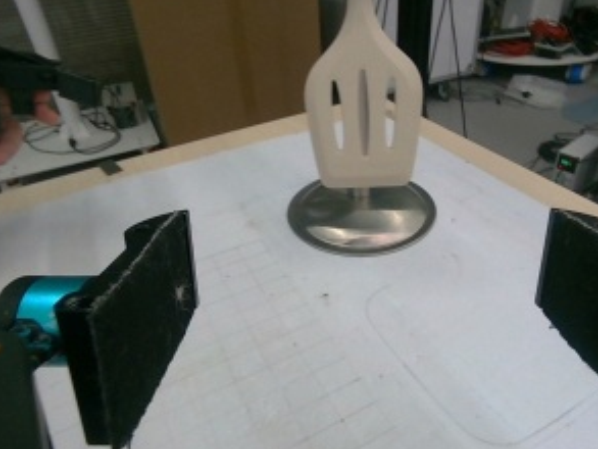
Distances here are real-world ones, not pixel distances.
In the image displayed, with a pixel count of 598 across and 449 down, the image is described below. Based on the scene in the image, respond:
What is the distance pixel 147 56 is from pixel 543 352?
1.755 meters

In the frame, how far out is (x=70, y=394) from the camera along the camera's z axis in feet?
0.993

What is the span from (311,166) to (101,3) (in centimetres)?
211.7

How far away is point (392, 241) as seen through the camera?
0.393m

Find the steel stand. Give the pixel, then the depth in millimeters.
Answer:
(362, 217), 426 millimeters

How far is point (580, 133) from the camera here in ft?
6.449

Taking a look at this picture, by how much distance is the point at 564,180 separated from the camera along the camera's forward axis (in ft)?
5.011

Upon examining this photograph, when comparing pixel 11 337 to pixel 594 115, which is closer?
pixel 11 337

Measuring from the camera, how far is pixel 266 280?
1.229 ft

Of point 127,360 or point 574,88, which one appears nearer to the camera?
point 127,360

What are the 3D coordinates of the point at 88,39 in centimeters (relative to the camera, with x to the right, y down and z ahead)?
(-102.4, -90.3, 219.3)

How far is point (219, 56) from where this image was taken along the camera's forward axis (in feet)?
5.839

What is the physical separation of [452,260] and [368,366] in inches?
5.12

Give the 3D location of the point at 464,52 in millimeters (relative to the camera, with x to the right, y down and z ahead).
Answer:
(906, -944, 2365)

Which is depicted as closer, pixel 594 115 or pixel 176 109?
pixel 176 109

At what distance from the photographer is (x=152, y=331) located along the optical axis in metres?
0.081

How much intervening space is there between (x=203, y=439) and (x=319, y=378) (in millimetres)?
79

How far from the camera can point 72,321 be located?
64 millimetres
